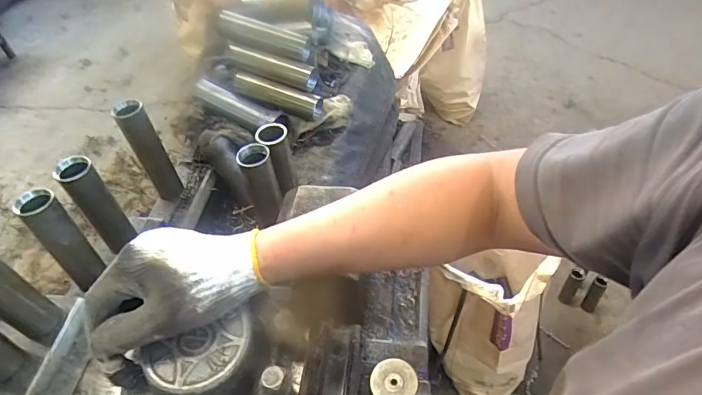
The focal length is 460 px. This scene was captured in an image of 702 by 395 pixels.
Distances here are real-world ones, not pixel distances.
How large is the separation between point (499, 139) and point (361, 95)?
1.382 meters

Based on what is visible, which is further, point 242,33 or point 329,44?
point 329,44

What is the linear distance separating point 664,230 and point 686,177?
1.20 inches

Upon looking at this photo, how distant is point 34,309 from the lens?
0.519 m

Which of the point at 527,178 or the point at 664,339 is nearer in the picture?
the point at 664,339

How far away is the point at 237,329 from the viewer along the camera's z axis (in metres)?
0.346

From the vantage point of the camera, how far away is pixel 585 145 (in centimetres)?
31.0

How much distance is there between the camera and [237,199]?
813mm

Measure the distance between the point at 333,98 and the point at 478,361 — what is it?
821mm

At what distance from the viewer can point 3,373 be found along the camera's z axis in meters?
0.497

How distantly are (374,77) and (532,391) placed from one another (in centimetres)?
99.9

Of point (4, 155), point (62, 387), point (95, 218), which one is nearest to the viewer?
point (62, 387)

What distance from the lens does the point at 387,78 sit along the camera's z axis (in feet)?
3.490

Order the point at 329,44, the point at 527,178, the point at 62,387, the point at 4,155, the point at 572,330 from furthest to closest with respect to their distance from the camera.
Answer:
the point at 4,155 → the point at 572,330 → the point at 329,44 → the point at 62,387 → the point at 527,178

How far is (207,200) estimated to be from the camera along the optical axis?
786 millimetres

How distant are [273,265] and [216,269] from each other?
4.2 cm

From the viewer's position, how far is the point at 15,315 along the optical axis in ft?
1.632

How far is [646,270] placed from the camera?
0.268m

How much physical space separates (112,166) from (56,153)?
0.880 ft

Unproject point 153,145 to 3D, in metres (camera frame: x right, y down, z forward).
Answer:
(-0.309, -0.082, 0.714)

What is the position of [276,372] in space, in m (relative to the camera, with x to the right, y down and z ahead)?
(-0.053, 0.125, 0.327)

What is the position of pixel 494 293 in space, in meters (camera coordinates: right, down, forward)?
(0.311, 0.208, 0.988)

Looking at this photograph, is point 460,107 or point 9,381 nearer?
point 9,381
